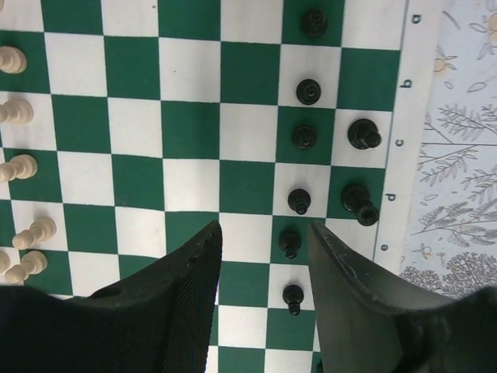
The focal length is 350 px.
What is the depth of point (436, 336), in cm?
4.2
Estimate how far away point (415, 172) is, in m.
0.233
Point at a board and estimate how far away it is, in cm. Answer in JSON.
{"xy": [161, 76], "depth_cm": 21.9}
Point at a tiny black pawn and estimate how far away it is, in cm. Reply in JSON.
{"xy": [293, 293], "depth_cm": 25.4}
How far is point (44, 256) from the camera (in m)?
0.254
